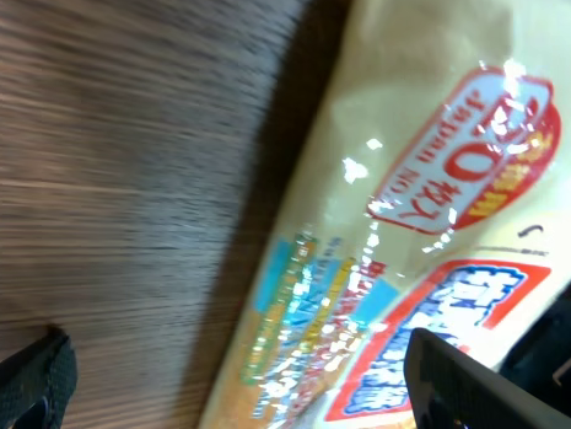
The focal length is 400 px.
To land the fingertips on the packet, translate the gripper 5.3 cm right, 3.2 cm up and 1.6 cm forward.
